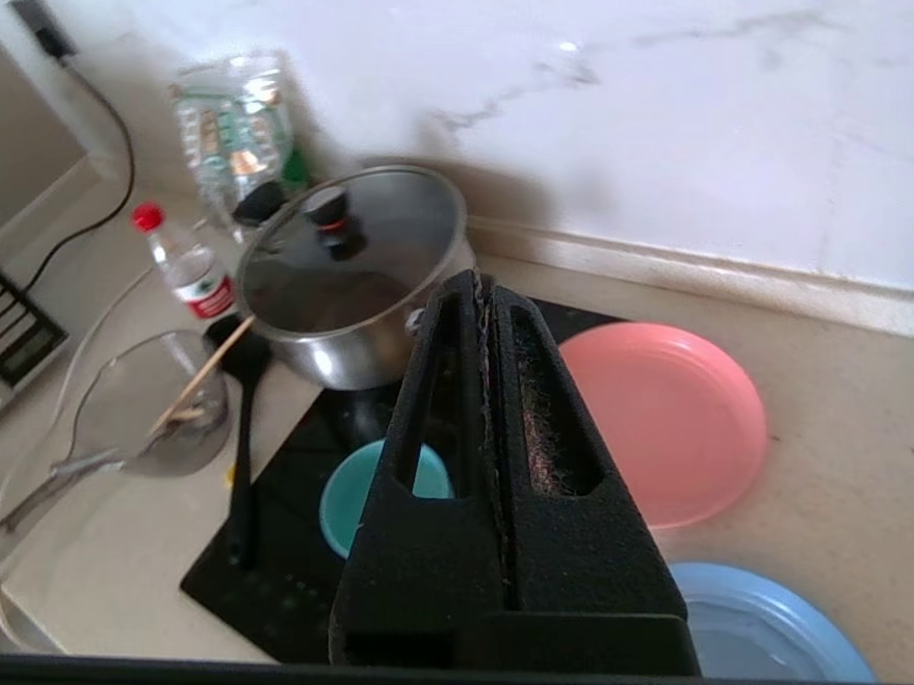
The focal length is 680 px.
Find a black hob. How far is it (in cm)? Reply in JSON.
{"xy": [272, 598], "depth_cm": 54.4}
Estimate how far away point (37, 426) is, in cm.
76.1
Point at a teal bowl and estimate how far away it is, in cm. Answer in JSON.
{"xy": [351, 478], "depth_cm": 58.8}
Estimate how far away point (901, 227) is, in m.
0.507
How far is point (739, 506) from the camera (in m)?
0.505
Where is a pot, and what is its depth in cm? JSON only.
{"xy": [351, 249], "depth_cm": 64.2}
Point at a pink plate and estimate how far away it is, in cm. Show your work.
Pixel: (671, 397)
Edge pixels: (634, 323), (725, 507)
Size in pixels = √((725 − 634)² + (507 − 323)²) = 205 px
Actual size ≈ 17.8 cm
Depth = focal length × actual size / size in pixels = 680 × 17.8 / 205 = 59.0 cm
